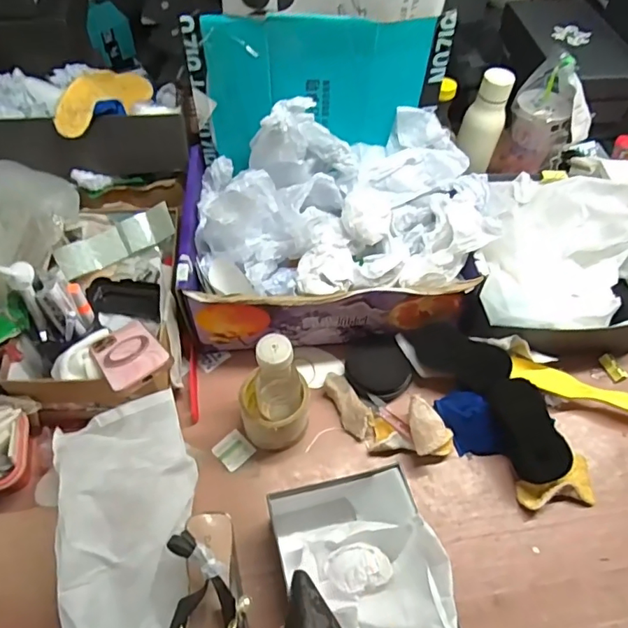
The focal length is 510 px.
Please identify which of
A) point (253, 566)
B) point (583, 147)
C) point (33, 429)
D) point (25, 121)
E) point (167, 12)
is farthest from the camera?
point (167, 12)

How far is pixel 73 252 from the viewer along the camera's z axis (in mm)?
766

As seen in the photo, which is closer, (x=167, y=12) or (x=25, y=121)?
(x=25, y=121)

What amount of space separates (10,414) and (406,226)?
57.0cm

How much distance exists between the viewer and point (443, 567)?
19.43 inches

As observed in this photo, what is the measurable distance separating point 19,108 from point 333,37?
48.9 cm

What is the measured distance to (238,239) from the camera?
28.32 inches

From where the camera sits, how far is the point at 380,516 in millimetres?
570

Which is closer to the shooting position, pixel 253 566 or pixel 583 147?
pixel 253 566

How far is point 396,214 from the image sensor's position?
735 millimetres

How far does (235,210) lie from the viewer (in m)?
0.660

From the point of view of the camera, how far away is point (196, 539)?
1.766 ft

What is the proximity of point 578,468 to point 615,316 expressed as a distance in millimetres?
215

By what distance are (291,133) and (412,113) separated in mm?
193

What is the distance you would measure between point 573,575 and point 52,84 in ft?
3.286

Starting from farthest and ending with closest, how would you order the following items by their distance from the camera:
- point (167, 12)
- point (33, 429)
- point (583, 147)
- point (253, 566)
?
point (167, 12) > point (583, 147) > point (33, 429) > point (253, 566)

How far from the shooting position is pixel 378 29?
2.150 feet

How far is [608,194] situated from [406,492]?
0.494m

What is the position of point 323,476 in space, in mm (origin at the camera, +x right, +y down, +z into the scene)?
(12, 209, 650)

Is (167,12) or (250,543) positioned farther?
(167,12)

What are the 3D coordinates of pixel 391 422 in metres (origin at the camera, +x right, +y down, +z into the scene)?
(0.103, 0.143, 0.670)

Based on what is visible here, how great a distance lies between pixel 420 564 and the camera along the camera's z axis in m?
0.518

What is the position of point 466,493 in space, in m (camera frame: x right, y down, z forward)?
(0.194, 0.227, 0.642)
